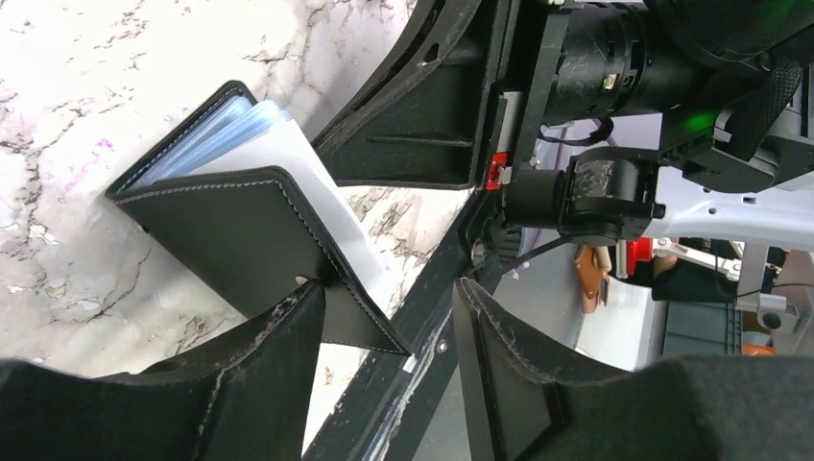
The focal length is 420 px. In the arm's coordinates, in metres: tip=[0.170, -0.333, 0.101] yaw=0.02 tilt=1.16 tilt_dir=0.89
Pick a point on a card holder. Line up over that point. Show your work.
Card holder: pixel (235, 223)
Going straight down, the gripper lands at: (240, 265)
Error right in the picture ≈ -0.039 m
Error up in the picture ≈ 0.025 m
Picture right, in the arm's axes = (cos(yaw), sin(yaw)) = (cos(0.02), sin(0.02)) = (1.000, 0.020)
Picture up, in the arm's axes = (-sin(yaw), cos(yaw)) = (-0.020, 1.000)
Move = error right × picture right + error up × picture up = -0.039 × (1.000, 0.020) + 0.025 × (-0.020, 1.000) = (-0.040, 0.024) m
New position = tip + move = (0.170, -0.333) + (-0.040, 0.024) = (0.130, -0.309) m
Length of the move = √((-0.040)² + 0.024²) = 0.047 m
Lined up before the move (within 0.02 m)? 0.047 ≥ 0.02, so no
